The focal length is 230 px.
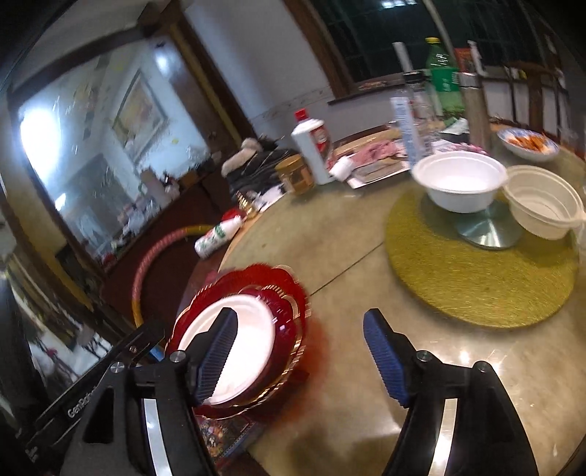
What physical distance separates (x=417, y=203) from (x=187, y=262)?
1173 millimetres

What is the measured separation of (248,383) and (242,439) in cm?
8.8

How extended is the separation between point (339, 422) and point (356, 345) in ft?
0.304

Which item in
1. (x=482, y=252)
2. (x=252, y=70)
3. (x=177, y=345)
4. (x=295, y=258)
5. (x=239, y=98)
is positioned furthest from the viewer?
(x=239, y=98)

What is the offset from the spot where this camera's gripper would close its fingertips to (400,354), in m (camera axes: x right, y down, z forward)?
(0.040, 0.005, -0.052)

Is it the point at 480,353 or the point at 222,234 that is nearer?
the point at 480,353

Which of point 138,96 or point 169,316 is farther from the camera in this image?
point 138,96

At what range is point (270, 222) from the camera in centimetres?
54.5

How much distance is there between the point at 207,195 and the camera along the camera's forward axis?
1341 mm

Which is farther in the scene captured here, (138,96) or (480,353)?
(138,96)

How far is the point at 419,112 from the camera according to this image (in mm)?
454

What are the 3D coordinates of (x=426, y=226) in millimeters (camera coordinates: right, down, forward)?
(187, -38, 294)

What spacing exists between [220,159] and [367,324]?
1620 millimetres

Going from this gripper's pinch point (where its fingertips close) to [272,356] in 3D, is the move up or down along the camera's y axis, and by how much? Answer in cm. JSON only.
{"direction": "down", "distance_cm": 5.6}

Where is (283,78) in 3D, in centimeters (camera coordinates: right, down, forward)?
(-12.3, -137.8, 140.4)

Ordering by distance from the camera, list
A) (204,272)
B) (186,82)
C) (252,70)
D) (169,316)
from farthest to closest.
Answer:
(252,70)
(186,82)
(169,316)
(204,272)

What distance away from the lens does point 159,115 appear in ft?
4.035

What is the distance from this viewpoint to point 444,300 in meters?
0.206

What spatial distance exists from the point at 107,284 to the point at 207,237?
0.779 metres

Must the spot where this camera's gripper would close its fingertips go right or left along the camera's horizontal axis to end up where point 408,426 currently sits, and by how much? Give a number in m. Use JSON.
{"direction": "right", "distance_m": 0.032}

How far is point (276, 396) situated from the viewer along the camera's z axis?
227mm

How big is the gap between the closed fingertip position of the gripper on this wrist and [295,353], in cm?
8.1

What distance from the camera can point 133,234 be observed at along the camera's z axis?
99.5cm

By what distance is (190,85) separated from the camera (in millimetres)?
1173

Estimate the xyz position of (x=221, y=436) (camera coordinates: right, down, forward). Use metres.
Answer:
(-0.087, 0.205, 0.177)

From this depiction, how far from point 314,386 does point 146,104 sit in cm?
228.0

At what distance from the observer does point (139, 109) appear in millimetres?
1303
